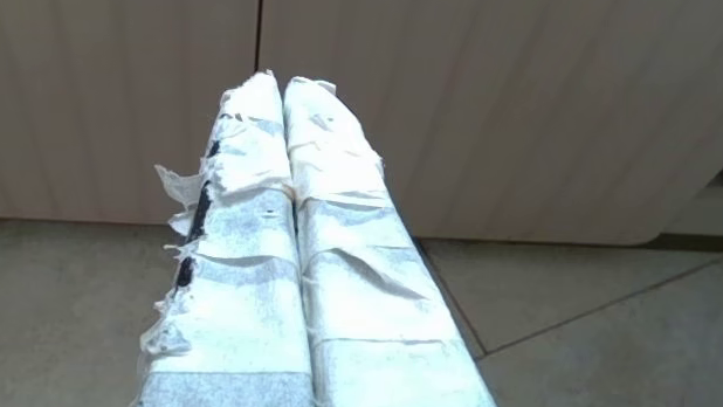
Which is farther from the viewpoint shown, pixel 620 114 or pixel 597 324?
pixel 597 324

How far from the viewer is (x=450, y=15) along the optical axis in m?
0.55

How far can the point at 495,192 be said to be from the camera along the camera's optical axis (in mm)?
758

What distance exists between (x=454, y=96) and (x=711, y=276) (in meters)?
0.45

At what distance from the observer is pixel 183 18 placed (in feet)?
1.72

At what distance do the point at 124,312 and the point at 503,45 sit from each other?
0.46 m

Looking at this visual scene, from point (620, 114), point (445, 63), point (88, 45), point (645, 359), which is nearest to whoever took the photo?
point (88, 45)

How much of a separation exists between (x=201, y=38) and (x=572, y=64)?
278 mm

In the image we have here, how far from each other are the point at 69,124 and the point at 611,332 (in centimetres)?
58.9

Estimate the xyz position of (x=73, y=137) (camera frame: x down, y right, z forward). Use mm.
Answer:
(-58, -253, 636)

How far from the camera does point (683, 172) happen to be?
741 mm

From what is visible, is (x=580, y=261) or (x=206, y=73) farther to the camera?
(x=580, y=261)

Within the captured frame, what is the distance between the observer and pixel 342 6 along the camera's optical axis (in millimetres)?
529

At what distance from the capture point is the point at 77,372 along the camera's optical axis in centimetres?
72.9

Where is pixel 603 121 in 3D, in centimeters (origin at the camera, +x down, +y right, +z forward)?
(-6.9, 19.3, 66.8)

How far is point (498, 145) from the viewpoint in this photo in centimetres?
68.9

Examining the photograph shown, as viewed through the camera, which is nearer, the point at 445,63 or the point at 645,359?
the point at 445,63

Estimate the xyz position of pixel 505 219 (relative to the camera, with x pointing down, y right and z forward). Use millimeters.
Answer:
(14, 139, 803)

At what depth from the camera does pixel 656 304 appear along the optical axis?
0.89m

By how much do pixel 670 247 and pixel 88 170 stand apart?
642 mm

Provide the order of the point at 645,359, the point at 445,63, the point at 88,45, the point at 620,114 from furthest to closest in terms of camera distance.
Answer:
1. the point at 645,359
2. the point at 620,114
3. the point at 445,63
4. the point at 88,45

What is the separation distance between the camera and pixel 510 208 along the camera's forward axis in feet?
2.58

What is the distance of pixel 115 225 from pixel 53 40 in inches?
12.97
